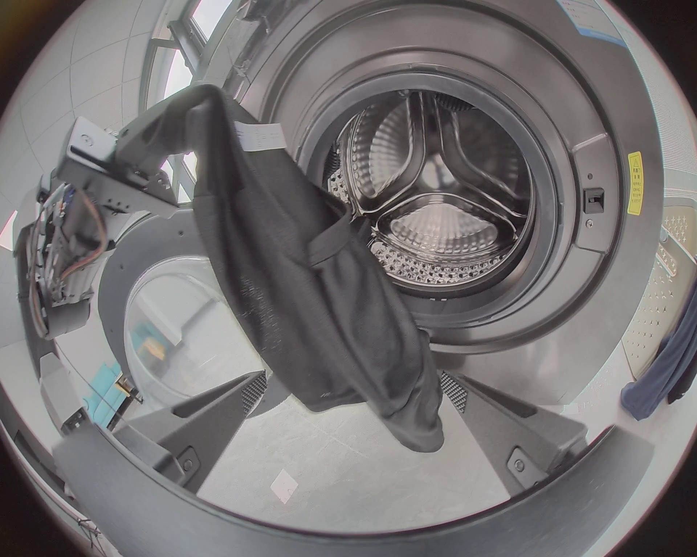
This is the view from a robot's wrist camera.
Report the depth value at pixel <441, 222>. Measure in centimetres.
44.5
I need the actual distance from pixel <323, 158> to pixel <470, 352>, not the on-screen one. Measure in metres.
0.365
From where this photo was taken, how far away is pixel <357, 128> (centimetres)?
39.5
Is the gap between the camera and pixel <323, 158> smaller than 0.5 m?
yes
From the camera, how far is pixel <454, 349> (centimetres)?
28.1
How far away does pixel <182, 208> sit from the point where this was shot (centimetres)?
22.1
